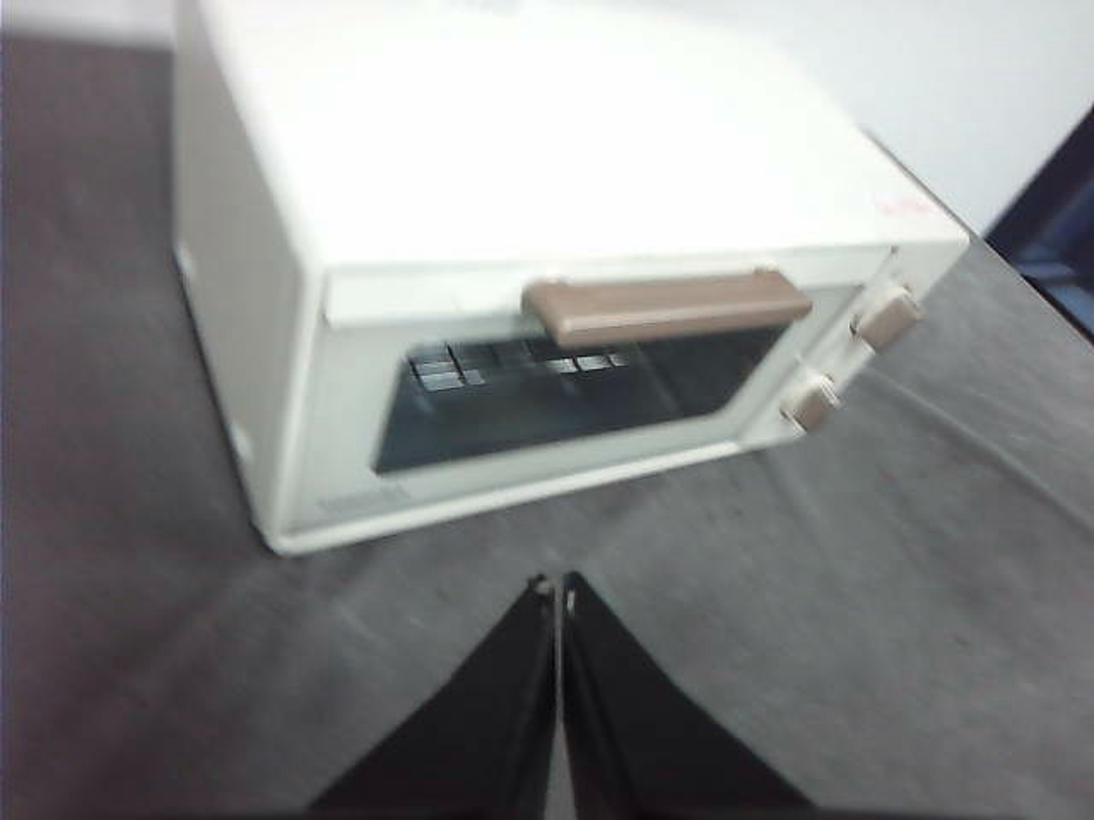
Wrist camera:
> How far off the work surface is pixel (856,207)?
It's 0.207 m up.
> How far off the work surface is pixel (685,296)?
It's 0.193 m up.
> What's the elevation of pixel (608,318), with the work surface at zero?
It's 0.192 m up.
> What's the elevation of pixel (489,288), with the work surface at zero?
It's 0.187 m up.
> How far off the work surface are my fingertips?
The tips are 0.260 m up.
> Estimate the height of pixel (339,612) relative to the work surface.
It's 0.000 m up.
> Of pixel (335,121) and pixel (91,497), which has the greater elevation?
It's pixel (335,121).
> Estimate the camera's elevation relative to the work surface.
It's 0.364 m up.
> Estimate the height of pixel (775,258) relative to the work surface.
Its height is 0.198 m.
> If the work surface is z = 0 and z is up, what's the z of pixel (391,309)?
Its height is 0.179 m.
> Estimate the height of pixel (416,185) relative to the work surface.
It's 0.205 m up.
